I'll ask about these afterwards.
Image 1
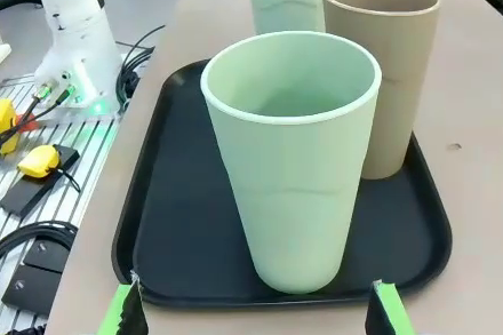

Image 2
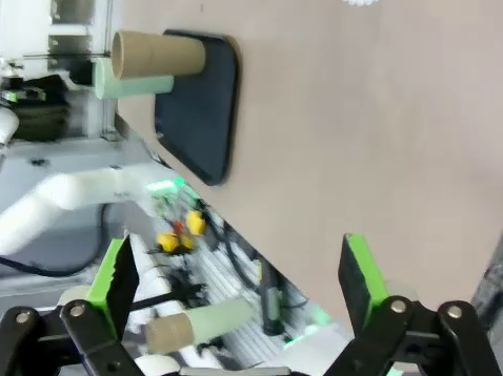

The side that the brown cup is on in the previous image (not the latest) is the right.
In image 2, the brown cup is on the left.
